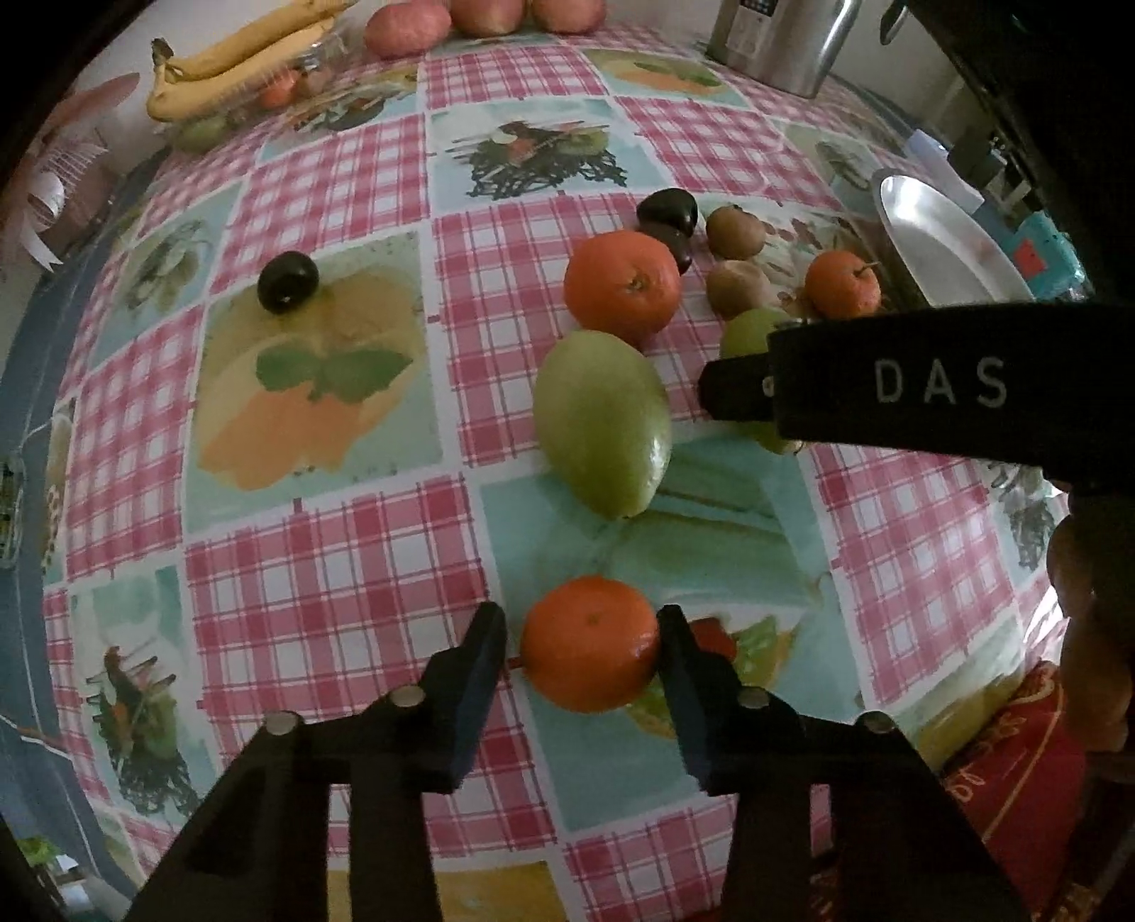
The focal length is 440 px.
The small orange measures 3.5 centimetres across.
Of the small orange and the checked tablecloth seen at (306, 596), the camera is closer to the small orange.
